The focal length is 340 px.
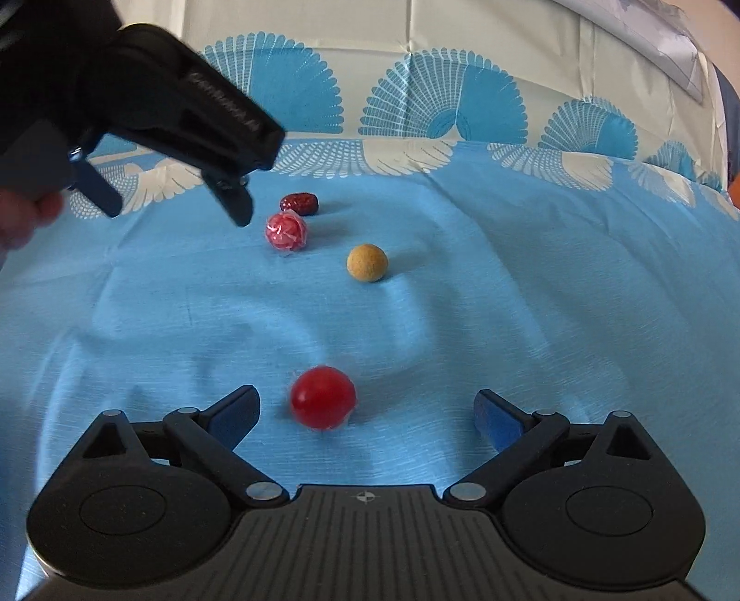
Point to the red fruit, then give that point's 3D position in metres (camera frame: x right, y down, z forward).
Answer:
(323, 403), at (-0.018, 0.038, 0.136)

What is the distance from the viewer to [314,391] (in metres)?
0.138

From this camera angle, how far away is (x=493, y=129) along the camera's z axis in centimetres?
45.9

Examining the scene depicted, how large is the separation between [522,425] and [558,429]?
0.016 meters

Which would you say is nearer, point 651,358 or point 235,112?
point 235,112

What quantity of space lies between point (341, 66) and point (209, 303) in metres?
0.373

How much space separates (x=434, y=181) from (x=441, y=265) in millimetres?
151

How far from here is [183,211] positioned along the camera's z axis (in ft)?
0.994

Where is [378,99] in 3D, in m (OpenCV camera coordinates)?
(0.014, -0.291, 0.414)

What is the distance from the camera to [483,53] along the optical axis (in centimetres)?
38.9

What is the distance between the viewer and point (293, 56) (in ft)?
1.187

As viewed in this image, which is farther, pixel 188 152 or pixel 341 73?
pixel 341 73

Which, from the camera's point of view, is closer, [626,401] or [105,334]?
[626,401]

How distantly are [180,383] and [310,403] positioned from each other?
3.12 inches

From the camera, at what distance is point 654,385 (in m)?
0.155

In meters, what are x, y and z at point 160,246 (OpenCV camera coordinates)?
(-0.180, -0.056, 0.259)

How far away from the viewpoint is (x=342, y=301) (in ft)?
0.689

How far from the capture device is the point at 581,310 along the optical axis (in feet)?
0.667
